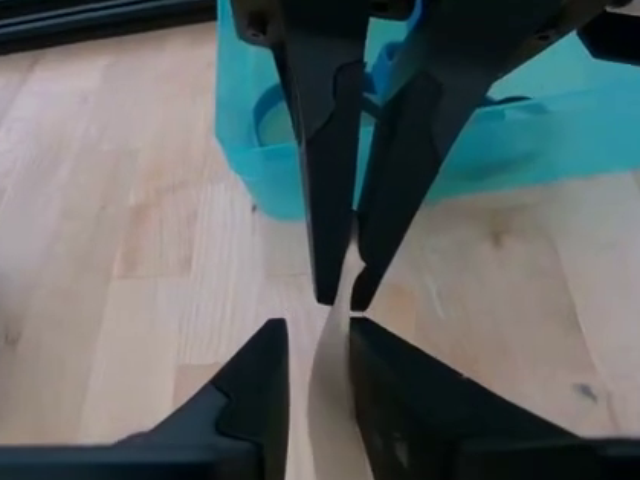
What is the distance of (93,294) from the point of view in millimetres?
265

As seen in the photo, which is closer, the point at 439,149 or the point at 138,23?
the point at 439,149

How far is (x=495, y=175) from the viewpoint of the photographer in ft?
0.852

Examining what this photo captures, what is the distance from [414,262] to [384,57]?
0.132 m

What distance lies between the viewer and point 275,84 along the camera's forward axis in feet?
1.089

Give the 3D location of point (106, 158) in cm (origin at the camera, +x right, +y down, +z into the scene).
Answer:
(-14.5, -5.5, 32.2)

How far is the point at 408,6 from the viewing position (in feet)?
0.415

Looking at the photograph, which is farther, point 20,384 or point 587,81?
point 587,81

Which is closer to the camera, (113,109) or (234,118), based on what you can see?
(234,118)

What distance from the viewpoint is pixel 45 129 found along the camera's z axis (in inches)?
13.56

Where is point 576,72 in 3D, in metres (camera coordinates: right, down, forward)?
(0.153, -0.101, 0.315)

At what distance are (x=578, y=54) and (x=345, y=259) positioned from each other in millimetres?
285

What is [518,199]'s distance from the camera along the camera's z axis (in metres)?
0.270

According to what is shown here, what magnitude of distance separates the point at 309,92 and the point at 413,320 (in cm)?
16.1

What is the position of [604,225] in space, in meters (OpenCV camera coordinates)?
(0.138, -0.007, 0.257)

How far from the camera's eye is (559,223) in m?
0.260

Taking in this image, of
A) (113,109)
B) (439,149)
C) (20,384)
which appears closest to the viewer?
(439,149)

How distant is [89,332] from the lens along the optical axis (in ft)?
0.826

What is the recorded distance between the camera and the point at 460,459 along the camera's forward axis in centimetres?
5.8

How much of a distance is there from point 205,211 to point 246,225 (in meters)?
0.028

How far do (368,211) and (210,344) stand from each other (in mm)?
160

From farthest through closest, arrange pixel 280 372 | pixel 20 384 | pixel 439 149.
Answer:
1. pixel 20 384
2. pixel 439 149
3. pixel 280 372

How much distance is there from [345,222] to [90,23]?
1.249ft
